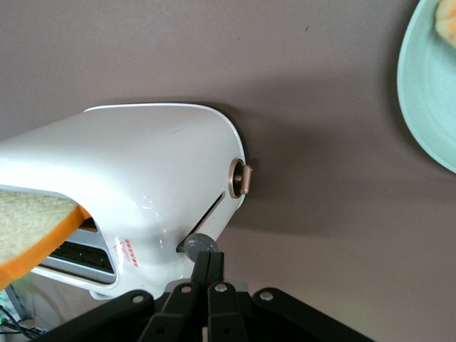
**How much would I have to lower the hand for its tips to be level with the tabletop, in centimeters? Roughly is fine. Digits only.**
16

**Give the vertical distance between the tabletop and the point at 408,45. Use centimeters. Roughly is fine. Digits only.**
2

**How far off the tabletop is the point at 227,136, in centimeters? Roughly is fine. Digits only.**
3

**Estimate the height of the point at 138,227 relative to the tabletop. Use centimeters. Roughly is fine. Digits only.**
16

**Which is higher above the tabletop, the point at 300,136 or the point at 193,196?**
point at 193,196

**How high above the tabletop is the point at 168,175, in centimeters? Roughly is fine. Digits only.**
12

